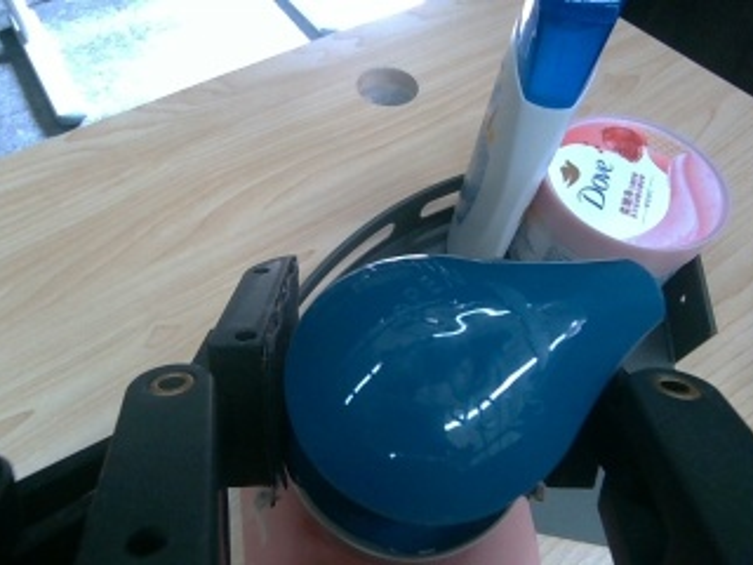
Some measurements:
What's the spatial distance between the pink Dove jar at <631, 203> and the glossy blue teardrop cap at <457, 354> in cm? Round it. Return JSON. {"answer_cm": 23}
Let's figure out how wide the glossy blue teardrop cap at <457, 354> is. Use cm. Round it. Return JSON. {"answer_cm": 5}
the glossy blue teardrop cap at <457, 354> or the pink Dove jar at <631, 203> nearer to camera
Return JSON. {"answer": "glossy blue teardrop cap"}
